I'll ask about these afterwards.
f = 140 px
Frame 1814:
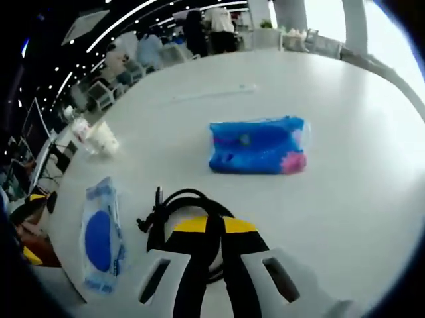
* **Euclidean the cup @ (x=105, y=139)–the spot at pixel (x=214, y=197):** 288 mm
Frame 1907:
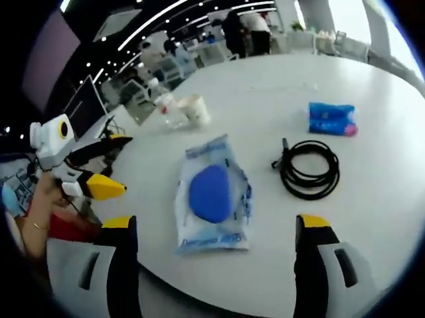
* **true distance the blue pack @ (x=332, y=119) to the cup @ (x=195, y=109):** 332 mm
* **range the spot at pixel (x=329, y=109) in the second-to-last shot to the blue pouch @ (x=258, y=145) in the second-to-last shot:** 211 mm
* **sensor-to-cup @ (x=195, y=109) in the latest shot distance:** 345 mm
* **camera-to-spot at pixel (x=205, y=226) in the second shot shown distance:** 194 mm
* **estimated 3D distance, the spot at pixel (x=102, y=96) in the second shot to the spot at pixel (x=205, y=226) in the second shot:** 5661 mm
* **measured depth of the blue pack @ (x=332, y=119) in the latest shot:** 223 mm
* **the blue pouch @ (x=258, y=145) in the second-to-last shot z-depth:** 184 mm
